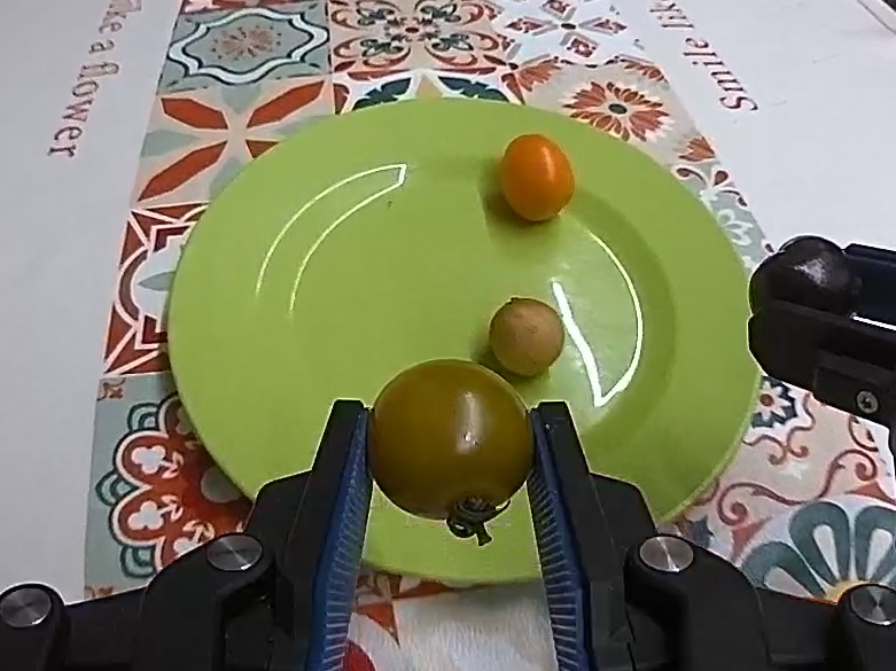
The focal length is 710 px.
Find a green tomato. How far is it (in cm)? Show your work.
Location: (452, 439)
Endpoints: (413, 514), (486, 368)
Apparent size = sqrt((486 - 413)^2 + (514 - 368)^2) = 163 px
Actual size ≈ 2.6 cm
Depth = focal length * actual size / apparent size = 710 * 2.6 / 163 = 11.3 cm
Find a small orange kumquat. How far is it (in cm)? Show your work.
Location: (535, 178)
Endpoints: (505, 148), (565, 208)
Apparent size = sqrt((565 - 505)^2 + (208 - 148)^2) = 85 px
Actual size ≈ 3.5 cm
Depth = focal length * actual size / apparent size = 710 * 3.5 / 85 = 29.2 cm
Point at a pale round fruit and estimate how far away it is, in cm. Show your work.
Location: (523, 336)
Endpoints: (521, 379), (531, 298)
Apparent size = sqrt((531 - 521)^2 + (379 - 298)^2) = 82 px
Actual size ≈ 2.8 cm
Depth = focal length * actual size / apparent size = 710 * 2.8 / 82 = 24.2 cm
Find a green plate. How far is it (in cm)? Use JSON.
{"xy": [343, 290], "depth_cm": 26.6}
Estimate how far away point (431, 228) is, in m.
0.291
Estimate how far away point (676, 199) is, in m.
0.292
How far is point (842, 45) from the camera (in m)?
0.456
